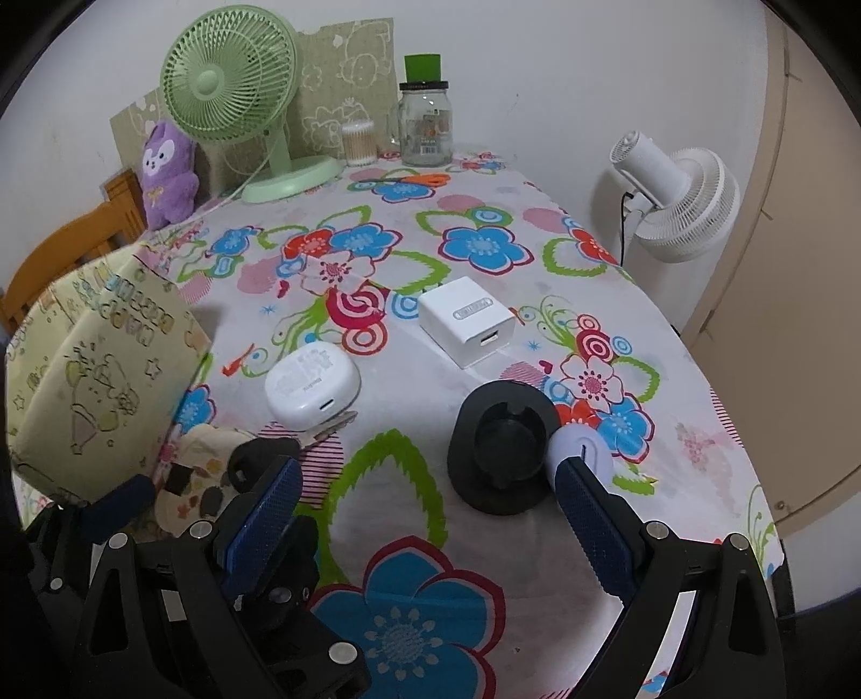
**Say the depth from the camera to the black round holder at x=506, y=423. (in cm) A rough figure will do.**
15 cm.

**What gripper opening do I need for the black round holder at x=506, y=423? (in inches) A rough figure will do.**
2 in.

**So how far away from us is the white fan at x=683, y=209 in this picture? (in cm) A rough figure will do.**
43 cm.

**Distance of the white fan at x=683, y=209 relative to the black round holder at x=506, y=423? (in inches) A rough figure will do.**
24 in.

